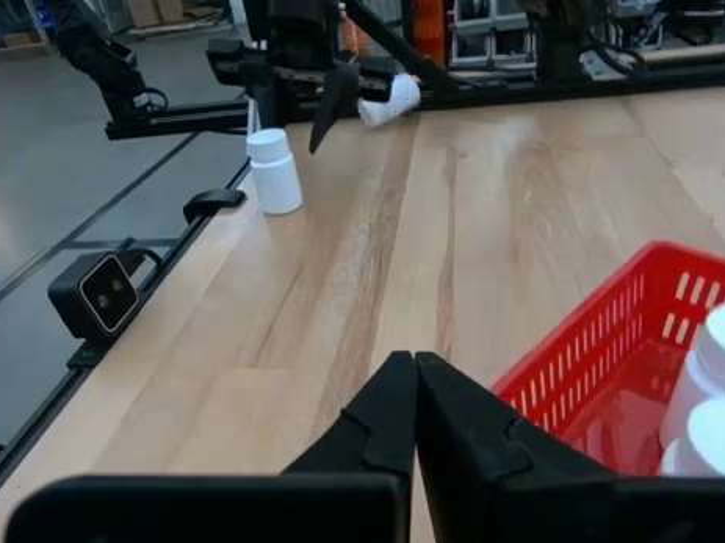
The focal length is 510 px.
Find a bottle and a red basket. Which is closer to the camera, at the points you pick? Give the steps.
Bottle: at (273, 165), depth ≈ 45.3 cm
Red basket: at (589, 384), depth ≈ 25.1 cm
Depths: 25.1 < 45.3
Answer: red basket
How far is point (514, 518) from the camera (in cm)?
5.2
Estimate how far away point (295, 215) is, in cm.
47.8
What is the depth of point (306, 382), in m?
0.30
